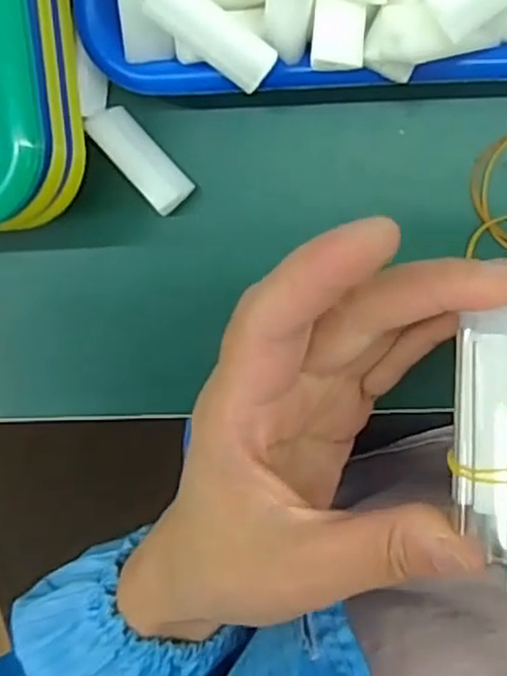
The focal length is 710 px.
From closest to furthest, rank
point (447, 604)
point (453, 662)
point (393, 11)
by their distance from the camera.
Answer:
point (393, 11), point (453, 662), point (447, 604)

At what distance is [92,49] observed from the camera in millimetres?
273

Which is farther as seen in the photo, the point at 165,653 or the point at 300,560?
the point at 165,653

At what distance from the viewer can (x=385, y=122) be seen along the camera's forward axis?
0.28 metres

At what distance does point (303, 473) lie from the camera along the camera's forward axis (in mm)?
235

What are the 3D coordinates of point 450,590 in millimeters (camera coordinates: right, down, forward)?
(82, 103, 287)

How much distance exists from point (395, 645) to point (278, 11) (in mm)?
228

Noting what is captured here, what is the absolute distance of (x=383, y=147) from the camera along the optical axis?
0.28 meters

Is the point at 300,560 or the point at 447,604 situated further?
the point at 447,604

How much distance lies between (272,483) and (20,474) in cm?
48.5

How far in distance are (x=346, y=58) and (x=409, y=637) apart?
8.22 inches

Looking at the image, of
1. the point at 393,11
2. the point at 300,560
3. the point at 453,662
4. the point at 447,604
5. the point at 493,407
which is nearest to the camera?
the point at 493,407

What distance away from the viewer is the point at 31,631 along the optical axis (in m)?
0.27

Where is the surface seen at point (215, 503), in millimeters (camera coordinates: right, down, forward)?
(-9, 47, 210)

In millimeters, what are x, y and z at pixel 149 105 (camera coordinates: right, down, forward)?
(-42, -98, 300)

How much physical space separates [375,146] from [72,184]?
0.12m

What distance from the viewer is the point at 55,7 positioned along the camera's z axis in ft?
0.86

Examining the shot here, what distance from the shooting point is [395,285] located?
0.18m

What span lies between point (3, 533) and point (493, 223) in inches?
19.87

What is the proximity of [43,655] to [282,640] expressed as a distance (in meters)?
0.08

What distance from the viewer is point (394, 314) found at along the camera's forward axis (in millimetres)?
181

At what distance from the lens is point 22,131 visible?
24.7cm
